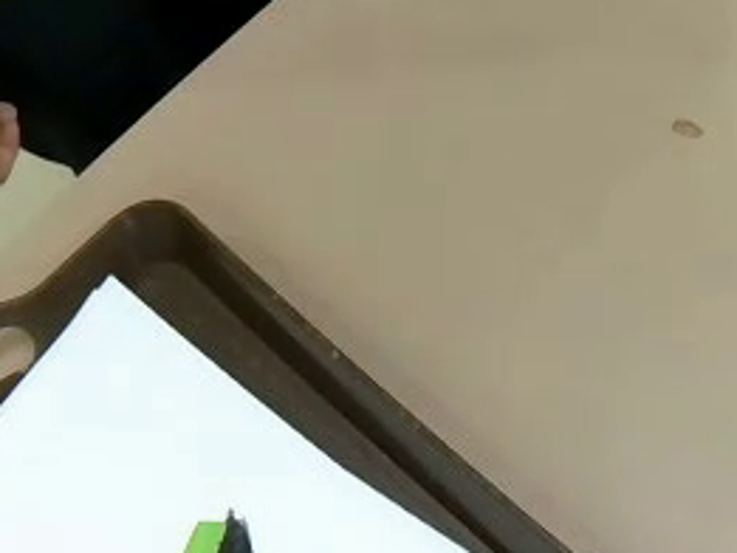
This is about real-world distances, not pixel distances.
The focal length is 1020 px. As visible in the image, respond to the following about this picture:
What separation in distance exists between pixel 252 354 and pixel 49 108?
393mm

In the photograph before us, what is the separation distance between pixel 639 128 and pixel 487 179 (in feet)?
0.282

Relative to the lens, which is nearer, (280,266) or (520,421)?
(520,421)

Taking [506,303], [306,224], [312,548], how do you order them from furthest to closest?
1. [306,224]
2. [506,303]
3. [312,548]

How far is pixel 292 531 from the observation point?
0.456 metres

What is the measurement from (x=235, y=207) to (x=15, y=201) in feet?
4.004

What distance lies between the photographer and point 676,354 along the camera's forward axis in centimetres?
46.7

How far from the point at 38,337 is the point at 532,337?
25.0cm

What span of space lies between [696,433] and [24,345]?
33.6 centimetres

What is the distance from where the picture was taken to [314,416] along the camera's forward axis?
0.476 m

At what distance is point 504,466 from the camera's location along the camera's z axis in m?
0.459

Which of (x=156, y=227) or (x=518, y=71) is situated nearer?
(x=156, y=227)

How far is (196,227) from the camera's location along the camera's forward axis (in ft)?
1.651

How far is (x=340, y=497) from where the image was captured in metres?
0.459

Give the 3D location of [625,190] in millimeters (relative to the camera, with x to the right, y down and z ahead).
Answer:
(130, -43, 506)

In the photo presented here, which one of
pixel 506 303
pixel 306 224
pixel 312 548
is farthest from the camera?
pixel 306 224

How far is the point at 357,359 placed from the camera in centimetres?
49.2

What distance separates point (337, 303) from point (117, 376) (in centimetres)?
11.7

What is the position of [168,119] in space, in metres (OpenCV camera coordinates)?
(-0.114, -0.087, 0.566)

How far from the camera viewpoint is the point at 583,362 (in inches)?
18.61

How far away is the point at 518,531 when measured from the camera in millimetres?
426

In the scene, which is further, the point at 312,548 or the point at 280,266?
the point at 280,266

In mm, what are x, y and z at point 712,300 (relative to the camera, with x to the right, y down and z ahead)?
(166, 13, 475)
